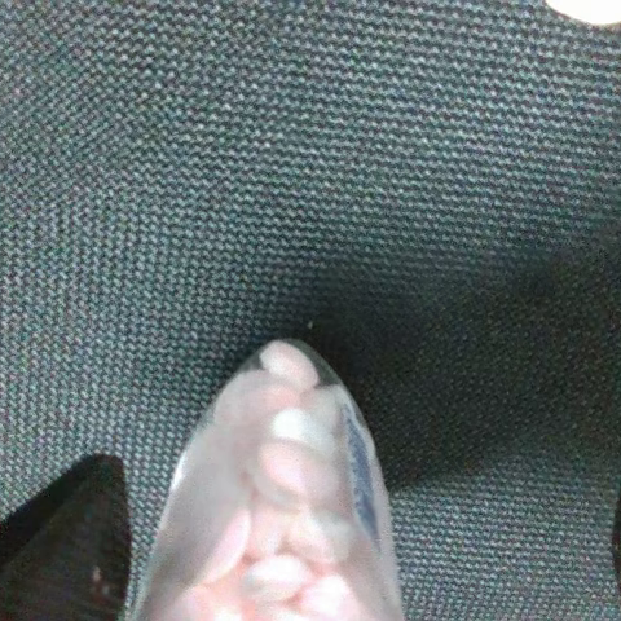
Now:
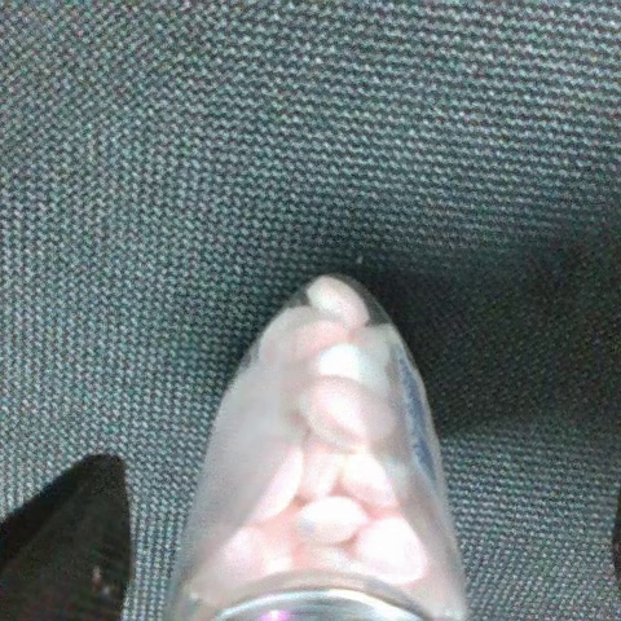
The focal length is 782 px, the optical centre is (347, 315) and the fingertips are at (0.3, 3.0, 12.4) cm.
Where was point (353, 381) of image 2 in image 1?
[299, 442]
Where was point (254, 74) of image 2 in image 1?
[208, 157]
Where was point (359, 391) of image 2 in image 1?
[304, 452]
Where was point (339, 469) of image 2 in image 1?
[285, 528]
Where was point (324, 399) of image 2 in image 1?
[270, 461]
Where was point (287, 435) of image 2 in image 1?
[236, 496]
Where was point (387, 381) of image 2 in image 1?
[332, 441]
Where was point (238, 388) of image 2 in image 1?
[194, 449]
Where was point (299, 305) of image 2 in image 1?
[252, 370]
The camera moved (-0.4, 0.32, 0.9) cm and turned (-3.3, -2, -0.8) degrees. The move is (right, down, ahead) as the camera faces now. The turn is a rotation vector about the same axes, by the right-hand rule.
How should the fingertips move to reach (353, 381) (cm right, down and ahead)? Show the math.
Same point in image 1: (299, 442)
Lens distortion: small
With the camera's turn undone = (299, 442) rotated by (3.3, 2, 0.8) degrees = (325, 396)
Disparity in x = 325 - 353 = -28 px
Pixels from centre = 325 - 347 = -22 px
Depth = (focal length · move right - pixels from centre · move ahead) / disparity = (782 · (-0.4) - (-22) · 0.9) / (-28) = (-312.8 - (-19.8)) / (-28) = -293 / (-28) = 10.5 cm
Right of the camera = (x - centre x) · depth / focal length = (353 - 347) · 10.5 / 782 = 0.1 cm
Down from the camera = (y - centre y) · depth / focal length = (381 - 315) · 10.5 / 782 = 0.9 cm
Offset = (right, down, depth) - fingertips = (0.1, 0.9, 10.5) - (0.3, 3.0, 12.4) = (-0.2, -2.1, -1.9) cm
Between the fingers? no
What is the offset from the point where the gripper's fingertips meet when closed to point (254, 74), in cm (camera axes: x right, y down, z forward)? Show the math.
Same point in image 1: (208, 157)
Lens distortion: small
With the camera's turn undone = (208, 157) rotated by (3.3, 2, 0.8) degrees = (237, 109)
Disparity in y = 109 - 74 = 35 px
Pixels from centre = 109 - 315 = -206 px
Depth = (focal length · move down - pixels from centre · move ahead) / disparity = (782 · 0.32 - (-206) · 0.9) / 35 = (250.24 - (-185.4)) / 35 = 435.64 / 35 = 12.4 cm
Right of the camera = (x - centre x) · depth / focal length = (254 - 347) · 12.4 / 782 = -1.5 cm
Down from the camera = (y - centre y) · depth / focal length = (74 - 315) · 12.4 / 782 = -3.8 cm
Offset = (right, down, depth) - fingertips = (-1.5, -3.8, 12.4) - (0.3, 3.0, 12.4) = (-1.8, -6.8, 0.0) cm
Between the fingers? no
